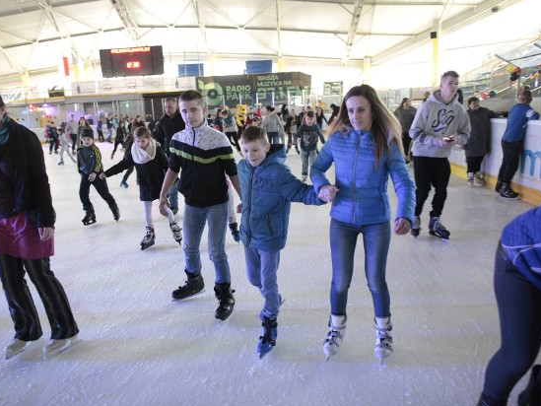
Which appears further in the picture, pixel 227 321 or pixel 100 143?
pixel 100 143

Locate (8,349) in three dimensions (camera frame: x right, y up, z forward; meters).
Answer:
(-1.32, -0.74, 2.03)

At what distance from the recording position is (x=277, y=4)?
20533mm

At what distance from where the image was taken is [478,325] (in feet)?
7.09

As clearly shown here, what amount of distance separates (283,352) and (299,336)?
168mm

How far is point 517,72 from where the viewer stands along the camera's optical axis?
342 inches

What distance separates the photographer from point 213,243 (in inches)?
93.2

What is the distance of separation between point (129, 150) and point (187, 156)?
6.39 ft

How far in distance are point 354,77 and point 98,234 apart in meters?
26.8

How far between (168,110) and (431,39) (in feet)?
65.9

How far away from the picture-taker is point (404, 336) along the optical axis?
6.85 ft

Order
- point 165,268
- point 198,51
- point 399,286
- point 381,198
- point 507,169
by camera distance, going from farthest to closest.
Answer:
point 198,51 > point 507,169 > point 165,268 > point 399,286 > point 381,198

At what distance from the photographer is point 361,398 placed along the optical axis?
1.64 meters

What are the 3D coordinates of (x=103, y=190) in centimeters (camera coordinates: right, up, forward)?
(-185, 14, 450)

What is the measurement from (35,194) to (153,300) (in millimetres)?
1029

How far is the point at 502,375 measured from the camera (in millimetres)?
1287

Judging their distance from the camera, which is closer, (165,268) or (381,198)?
(381,198)

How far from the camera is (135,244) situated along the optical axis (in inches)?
150

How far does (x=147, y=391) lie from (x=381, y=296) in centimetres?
111

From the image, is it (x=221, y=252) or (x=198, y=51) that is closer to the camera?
(x=221, y=252)

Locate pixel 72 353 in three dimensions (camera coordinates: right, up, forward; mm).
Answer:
(-1001, -759, 2046)

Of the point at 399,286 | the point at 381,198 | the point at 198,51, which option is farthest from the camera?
the point at 198,51

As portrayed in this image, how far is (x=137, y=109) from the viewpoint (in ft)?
68.5
